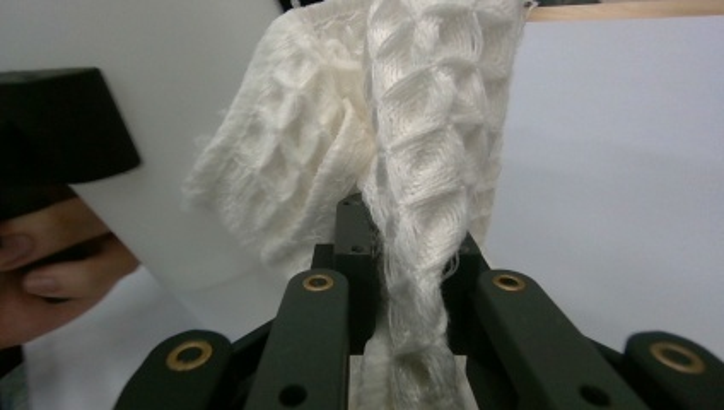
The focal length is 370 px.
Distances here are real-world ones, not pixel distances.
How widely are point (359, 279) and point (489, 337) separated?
0.091 feet

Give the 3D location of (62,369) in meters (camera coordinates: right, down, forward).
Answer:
(-0.183, 0.101, 0.226)

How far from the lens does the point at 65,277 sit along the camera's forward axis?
0.148 metres

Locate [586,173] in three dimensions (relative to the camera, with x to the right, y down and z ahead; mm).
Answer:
(127, -18, 208)

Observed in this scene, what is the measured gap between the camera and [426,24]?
0.077 metres

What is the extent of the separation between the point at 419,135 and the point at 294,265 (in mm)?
59

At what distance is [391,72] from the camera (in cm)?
8.0

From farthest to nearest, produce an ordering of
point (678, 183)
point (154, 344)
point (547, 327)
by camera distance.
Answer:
point (154, 344) → point (678, 183) → point (547, 327)

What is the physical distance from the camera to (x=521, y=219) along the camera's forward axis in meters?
0.199

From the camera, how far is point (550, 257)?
7.00 inches

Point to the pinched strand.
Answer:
(410, 212)

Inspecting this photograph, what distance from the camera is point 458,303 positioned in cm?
7.9

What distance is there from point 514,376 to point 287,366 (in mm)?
34

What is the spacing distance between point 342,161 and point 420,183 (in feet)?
0.084

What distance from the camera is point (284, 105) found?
0.309ft

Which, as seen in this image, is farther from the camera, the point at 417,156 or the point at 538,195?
the point at 538,195

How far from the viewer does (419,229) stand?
76 mm

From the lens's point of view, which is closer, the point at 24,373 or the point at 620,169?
the point at 620,169
